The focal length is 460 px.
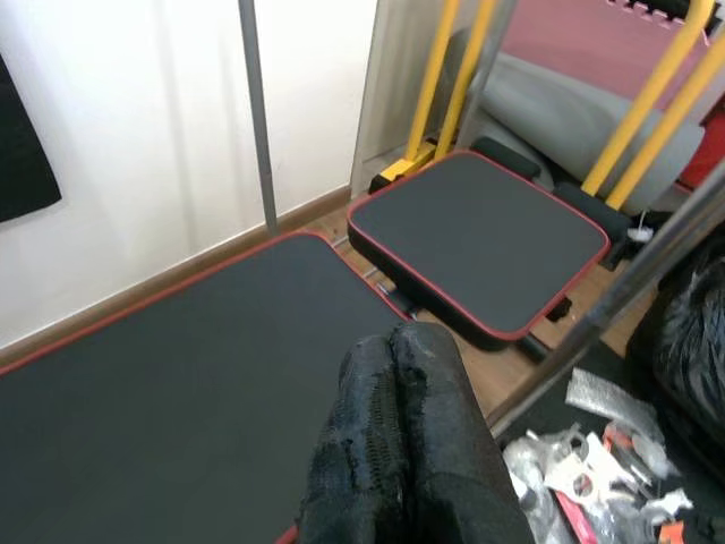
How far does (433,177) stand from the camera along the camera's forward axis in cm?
73.2

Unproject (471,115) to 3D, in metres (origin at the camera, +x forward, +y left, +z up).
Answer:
(1.303, -0.295, 0.446)

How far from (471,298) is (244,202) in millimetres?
706

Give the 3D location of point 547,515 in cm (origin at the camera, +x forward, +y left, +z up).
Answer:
(81.4, -31.9, -43.0)

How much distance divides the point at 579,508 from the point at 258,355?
2.293 feet

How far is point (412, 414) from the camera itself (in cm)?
7.0

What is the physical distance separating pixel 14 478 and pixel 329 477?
1.421ft

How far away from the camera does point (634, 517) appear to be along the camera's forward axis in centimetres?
85.1

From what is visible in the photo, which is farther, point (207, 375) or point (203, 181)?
point (203, 181)

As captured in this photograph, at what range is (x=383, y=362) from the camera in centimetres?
8.6

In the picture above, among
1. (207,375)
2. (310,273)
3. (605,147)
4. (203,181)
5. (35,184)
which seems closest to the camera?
(207,375)

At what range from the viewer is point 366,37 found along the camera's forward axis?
1.067 metres

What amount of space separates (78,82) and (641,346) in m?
1.178

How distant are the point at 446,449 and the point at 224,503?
0.375m

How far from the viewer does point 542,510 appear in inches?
32.12

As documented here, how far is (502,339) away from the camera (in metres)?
0.539

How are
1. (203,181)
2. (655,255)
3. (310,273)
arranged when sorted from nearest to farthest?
(655,255) → (310,273) → (203,181)

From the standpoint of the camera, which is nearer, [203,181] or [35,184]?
[35,184]

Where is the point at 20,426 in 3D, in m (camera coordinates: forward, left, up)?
(0.396, 0.299, -0.133)

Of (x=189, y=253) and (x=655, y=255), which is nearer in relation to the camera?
(x=655, y=255)

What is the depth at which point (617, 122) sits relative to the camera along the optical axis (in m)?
1.186

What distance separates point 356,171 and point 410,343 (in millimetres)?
1299

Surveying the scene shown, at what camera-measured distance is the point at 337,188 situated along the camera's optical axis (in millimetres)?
1349
